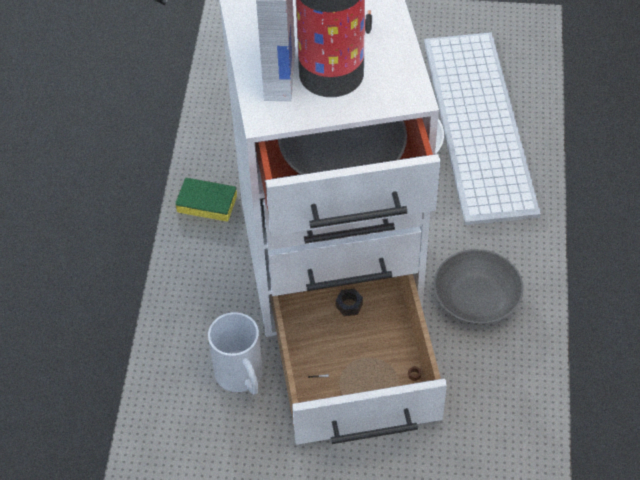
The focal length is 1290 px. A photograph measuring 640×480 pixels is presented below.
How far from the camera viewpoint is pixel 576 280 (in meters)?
3.092

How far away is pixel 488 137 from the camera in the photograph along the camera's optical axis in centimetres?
228.9

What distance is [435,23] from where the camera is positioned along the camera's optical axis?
97.71 inches

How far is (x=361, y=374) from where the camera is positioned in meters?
2.011

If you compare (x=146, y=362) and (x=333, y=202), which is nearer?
(x=333, y=202)

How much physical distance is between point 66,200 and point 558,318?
1.578 metres

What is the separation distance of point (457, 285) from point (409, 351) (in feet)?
0.510

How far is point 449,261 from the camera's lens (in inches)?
83.45

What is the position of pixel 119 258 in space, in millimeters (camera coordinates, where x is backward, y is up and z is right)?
(-3155, -45, -489)

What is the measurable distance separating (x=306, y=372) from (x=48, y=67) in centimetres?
181.0

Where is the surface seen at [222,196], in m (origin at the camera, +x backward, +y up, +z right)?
(-2.212, 0.074, -0.167)

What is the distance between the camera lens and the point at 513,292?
2.095 m

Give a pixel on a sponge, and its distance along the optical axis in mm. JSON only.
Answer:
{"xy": [206, 199], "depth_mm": 2208}

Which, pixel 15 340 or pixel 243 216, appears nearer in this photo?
pixel 243 216

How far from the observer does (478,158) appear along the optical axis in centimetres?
226.5

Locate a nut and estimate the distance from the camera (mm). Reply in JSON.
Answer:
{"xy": [349, 308], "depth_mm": 2064}

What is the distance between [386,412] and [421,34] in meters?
0.854

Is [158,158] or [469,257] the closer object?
[469,257]

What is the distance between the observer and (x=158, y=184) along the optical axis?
10.789 ft
